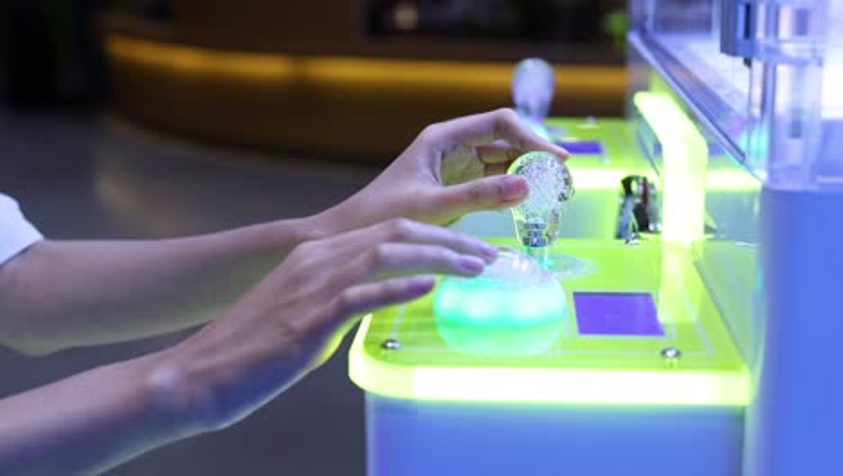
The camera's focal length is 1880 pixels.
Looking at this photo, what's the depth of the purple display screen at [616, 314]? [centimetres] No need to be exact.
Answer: 134
